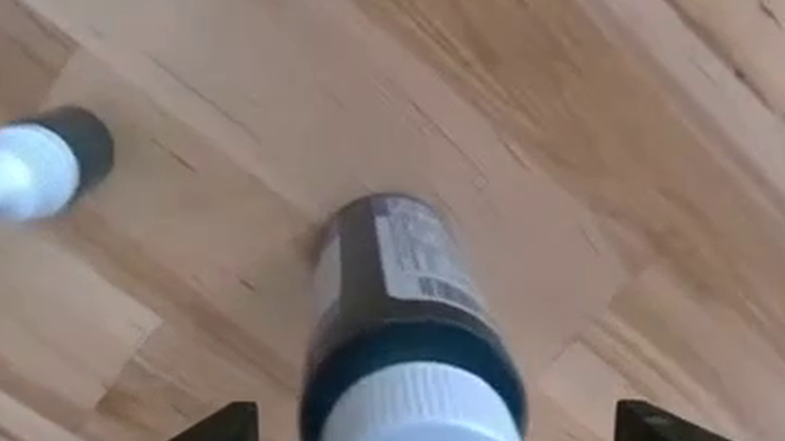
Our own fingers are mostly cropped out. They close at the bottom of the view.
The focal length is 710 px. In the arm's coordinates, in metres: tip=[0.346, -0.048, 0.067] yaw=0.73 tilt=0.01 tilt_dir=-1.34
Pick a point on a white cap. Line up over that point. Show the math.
White cap: pixel (422, 415)
Going straight down, the gripper lands at: (440, 427)
Gap right in the picture ≈ -0.004 m
Gap up in the picture ≈ 0.014 m
Picture right, in the arm's axes = (cos(yaw), sin(yaw)) = (cos(0.73), sin(0.73)) = (0.745, 0.667)
Picture up, in the arm's axes = (-sin(yaw), cos(yaw)) = (-0.667, 0.745)
Move = gap right × picture right + gap up × picture up = -0.004 × (0.745, 0.667) + 0.014 × (-0.667, 0.745) = (-0.012, 0.008) m
Target = tip + move = (0.346, -0.048) + (-0.012, 0.008) = (0.334, -0.040) m
Distance to move = √((-0.012)² + 0.008²) = 0.014 m
Lined up to begin with (within 0.02 m)? 0.014 < 0.02, so yes
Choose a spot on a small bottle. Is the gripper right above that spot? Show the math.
Small bottle: pixel (42, 159)
Going straight down, the gripper lands at: (440, 427)
Gap right in the picture ≈ -0.071 m
Gap up in the picture ≈ 0.035 m
Picture right, in the arm's axes = (cos(yaw), sin(yaw)) = (cos(0.73), sin(0.73)) = (0.745, 0.667)
Picture up, in the arm's axes = (-sin(yaw), cos(yaw)) = (-0.667, 0.745)
Move = gap right × picture right + gap up × picture up = -0.071 × (0.745, 0.667) + 0.035 × (-0.667, 0.745) = (-0.076, -0.021) m
Target = tip + move = (0.346, -0.048) + (-0.076, -0.021) = (0.270, -0.069) m
Distance to move = √((-0.076)² + (-0.021)²) = 0.079 m
Lined up (within 0.02 m)? 0.079 ≥ 0.02, so no
